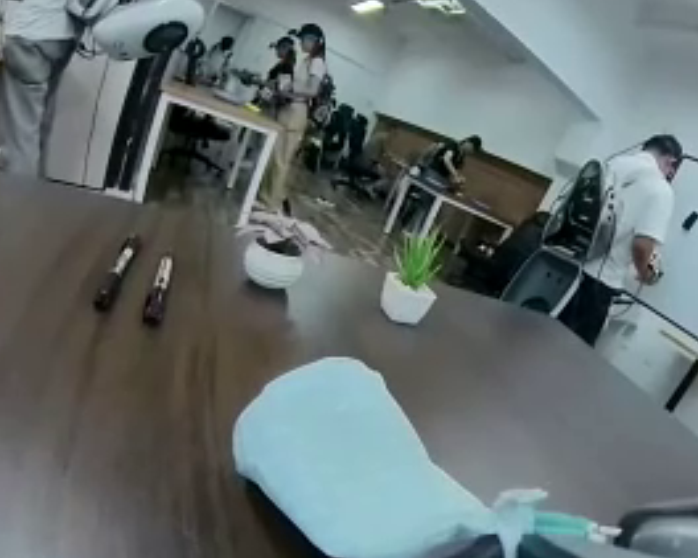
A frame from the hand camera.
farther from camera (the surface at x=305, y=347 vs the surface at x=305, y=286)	the surface at x=305, y=286
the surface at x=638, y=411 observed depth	0.5m
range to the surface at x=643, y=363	2.5m
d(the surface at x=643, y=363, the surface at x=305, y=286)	3.1m
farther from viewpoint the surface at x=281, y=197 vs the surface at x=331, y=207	the surface at x=331, y=207
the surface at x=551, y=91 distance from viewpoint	3.6m
